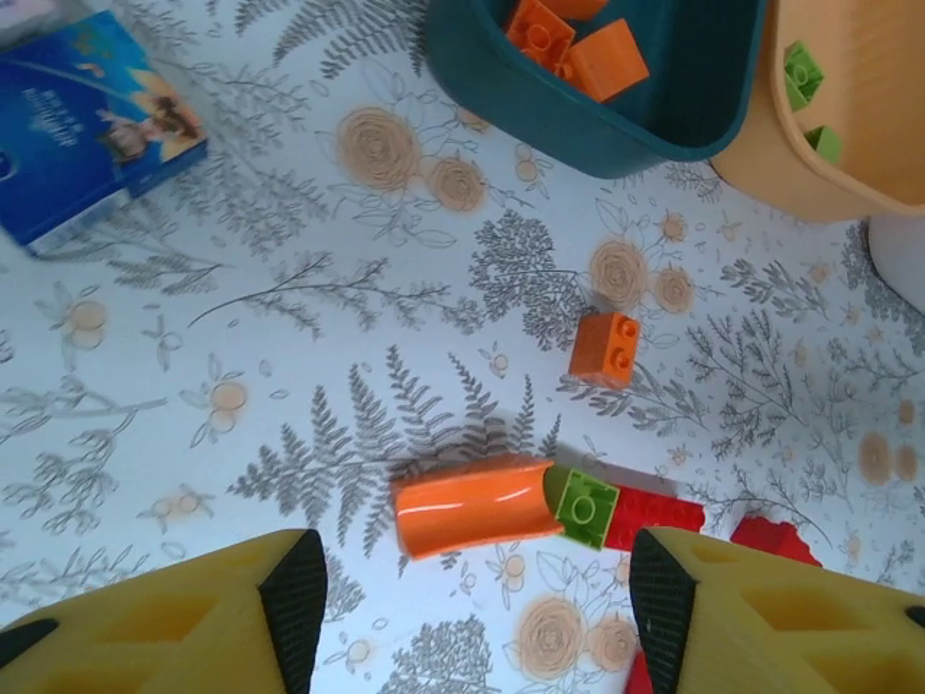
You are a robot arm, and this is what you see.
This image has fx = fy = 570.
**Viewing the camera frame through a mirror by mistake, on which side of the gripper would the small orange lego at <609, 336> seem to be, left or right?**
left

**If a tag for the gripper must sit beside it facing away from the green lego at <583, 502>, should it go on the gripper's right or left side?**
left

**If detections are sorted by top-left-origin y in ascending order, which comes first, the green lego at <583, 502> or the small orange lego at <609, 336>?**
the small orange lego

